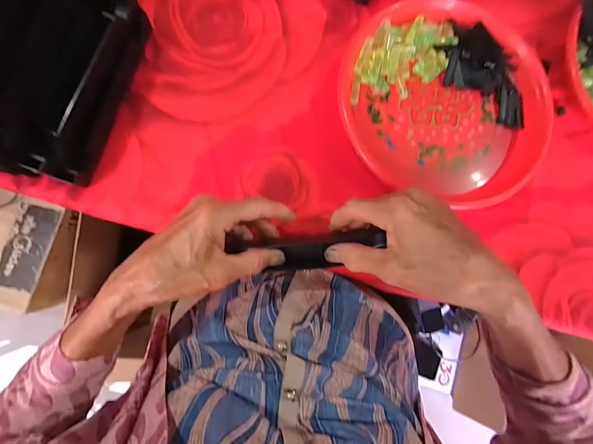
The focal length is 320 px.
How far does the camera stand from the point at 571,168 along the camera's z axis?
1.283 feet

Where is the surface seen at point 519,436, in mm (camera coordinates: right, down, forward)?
(204, 195, 299)

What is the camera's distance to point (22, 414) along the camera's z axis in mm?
259

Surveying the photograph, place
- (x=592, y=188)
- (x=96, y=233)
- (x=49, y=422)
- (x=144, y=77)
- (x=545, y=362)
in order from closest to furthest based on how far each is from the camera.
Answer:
(x=545, y=362), (x=49, y=422), (x=144, y=77), (x=592, y=188), (x=96, y=233)

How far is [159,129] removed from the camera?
0.353 m

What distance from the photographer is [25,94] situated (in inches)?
10.70

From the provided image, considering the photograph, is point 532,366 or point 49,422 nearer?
point 532,366

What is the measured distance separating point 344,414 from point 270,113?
1.010 feet

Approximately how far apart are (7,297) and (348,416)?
0.679 metres

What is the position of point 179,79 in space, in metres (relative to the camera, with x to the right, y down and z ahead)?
(-0.135, -0.164, 0.359)

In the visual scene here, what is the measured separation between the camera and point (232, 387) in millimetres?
273

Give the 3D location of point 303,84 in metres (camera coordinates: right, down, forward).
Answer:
(0.008, -0.164, 0.372)

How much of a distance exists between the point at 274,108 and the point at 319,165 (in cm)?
8.5

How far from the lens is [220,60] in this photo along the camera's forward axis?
0.366 metres

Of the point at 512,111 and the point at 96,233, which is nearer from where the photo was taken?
the point at 512,111

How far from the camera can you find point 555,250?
382mm

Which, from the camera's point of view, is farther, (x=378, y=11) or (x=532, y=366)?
(x=378, y=11)

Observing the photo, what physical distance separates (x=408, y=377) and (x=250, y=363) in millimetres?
185

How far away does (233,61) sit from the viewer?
0.367m

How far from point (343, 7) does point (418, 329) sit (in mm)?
666

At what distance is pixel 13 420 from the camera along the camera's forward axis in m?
0.257

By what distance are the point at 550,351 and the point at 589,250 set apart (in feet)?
0.778

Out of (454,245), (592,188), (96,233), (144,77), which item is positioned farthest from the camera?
(96,233)
